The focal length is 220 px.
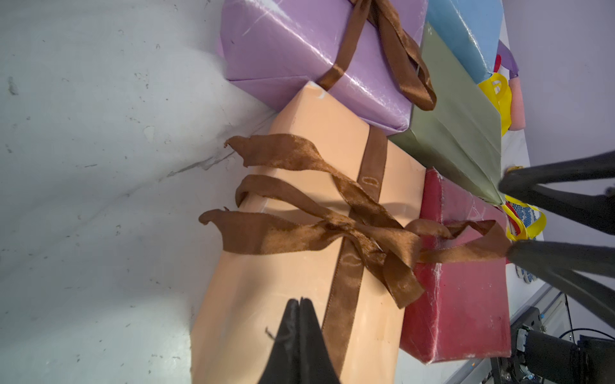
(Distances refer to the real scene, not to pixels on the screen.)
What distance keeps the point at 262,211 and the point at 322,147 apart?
0.05 meters

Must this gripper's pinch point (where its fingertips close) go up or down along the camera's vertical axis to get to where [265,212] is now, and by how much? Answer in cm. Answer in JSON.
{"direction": "up", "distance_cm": 3.9}

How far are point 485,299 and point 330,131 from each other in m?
0.20

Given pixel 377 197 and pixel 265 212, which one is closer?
pixel 265 212

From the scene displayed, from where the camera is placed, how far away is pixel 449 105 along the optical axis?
22.4 centimetres

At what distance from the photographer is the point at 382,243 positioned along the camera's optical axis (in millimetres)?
132

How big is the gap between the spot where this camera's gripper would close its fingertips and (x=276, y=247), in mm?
31

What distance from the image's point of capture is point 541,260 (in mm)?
107

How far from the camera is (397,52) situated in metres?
0.15

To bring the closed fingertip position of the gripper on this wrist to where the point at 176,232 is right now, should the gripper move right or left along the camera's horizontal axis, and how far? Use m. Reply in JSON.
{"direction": "left", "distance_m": 0.086}

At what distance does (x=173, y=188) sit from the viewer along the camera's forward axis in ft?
0.49

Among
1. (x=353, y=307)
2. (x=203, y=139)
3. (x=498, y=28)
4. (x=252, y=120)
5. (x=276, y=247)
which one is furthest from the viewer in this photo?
(x=498, y=28)

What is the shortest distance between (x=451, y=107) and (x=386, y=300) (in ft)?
0.64

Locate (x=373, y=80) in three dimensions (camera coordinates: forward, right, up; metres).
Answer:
(0.148, 0.048, 0.070)

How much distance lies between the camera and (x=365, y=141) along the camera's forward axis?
0.510 ft

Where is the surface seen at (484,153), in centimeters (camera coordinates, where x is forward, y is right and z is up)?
(24.7, 20.8, 3.9)

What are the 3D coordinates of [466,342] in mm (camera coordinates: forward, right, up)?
(169, 129, -113)

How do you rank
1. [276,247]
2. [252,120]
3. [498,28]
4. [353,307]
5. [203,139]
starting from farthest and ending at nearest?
[498,28], [252,120], [203,139], [353,307], [276,247]

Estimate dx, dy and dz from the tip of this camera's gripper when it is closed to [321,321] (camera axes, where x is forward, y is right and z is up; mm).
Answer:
(28, 11, -21)

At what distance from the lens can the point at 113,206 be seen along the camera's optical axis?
134mm

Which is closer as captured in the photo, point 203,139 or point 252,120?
point 203,139

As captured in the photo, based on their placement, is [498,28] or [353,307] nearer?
[353,307]

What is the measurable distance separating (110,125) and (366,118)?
0.17 metres

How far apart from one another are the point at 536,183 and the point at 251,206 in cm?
17.0

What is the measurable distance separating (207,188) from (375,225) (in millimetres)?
122

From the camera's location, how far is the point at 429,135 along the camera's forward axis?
0.20 m

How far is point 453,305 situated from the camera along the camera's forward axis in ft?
0.55
